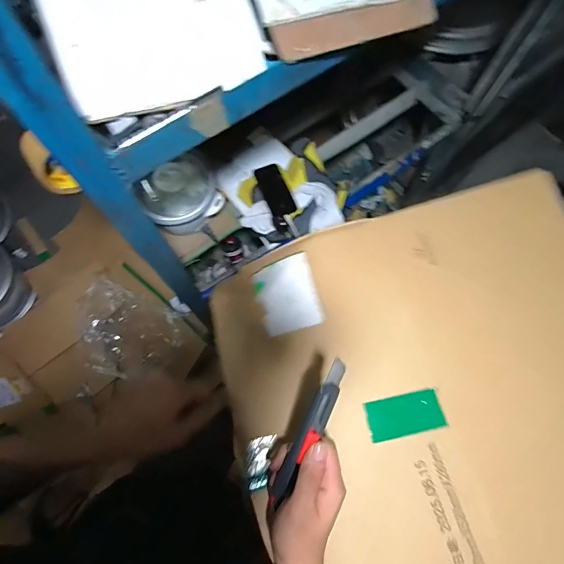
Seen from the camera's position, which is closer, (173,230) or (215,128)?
(215,128)

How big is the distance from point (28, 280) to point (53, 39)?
5.110 feet

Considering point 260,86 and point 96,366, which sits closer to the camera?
point 260,86

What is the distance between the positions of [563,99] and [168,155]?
2253 mm

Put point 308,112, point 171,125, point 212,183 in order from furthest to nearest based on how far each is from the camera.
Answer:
point 308,112 → point 212,183 → point 171,125

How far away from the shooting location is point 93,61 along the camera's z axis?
1.268ft

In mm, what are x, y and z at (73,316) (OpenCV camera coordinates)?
(-963, 161, 1550)

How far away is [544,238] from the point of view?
0.497m

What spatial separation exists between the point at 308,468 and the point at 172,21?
1.690ft

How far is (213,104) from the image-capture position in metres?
0.401

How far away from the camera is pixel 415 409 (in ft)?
1.437

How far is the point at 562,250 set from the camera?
1.621 ft

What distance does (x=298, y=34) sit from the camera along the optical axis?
0.472 m

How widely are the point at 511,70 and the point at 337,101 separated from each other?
1.513 ft

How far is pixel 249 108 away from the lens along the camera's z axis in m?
0.442

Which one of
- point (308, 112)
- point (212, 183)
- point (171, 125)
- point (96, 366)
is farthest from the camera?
point (96, 366)

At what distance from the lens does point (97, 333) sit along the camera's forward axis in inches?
56.94

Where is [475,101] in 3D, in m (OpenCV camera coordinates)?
(0.571, -0.538, 1.085)

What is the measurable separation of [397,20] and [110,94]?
0.388m

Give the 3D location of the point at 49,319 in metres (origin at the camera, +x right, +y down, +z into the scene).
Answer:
(-1.093, 0.176, 1.570)

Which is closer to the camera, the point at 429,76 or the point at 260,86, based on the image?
the point at 260,86

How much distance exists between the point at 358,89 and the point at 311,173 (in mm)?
360

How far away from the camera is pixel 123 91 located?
41.6 cm
